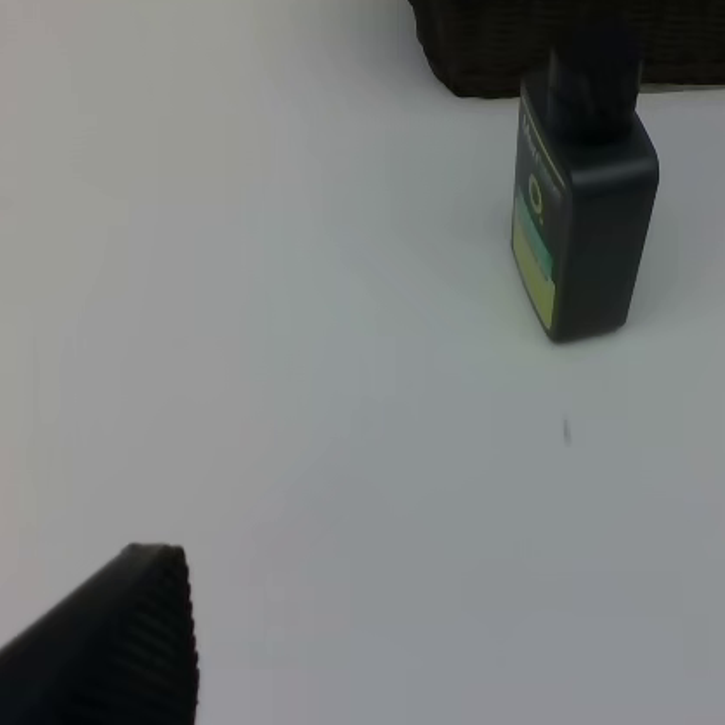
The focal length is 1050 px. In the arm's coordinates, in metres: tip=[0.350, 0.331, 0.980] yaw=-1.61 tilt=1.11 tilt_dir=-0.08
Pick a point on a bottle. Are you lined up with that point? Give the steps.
Bottle: at (587, 160)
Spot straight below the gripper: below the picture
Offset right in the picture ≈ 0.048 m
Offset up in the picture ≈ 0.210 m
Picture right, in the arm's axes = (cos(yaw), sin(yaw)) = (cos(-1.61), sin(-1.61)) = (-0.039, -0.999)
Picture up, in the arm's axes = (-sin(yaw), cos(yaw)) = (0.999, -0.039)
Move = offset right × picture right + offset up × picture up = 0.048 × (-0.039, -0.999) + 0.210 × (0.999, -0.039) = (0.208, -0.056) m
Goal = tip + move = (0.350, 0.331) + (0.208, -0.056) = (0.558, 0.275) m
Length of the move = √(0.208² + (-0.056)²) = 0.215 m
Lined up (within 0.02 m)? 0.215 ≥ 0.02, so no
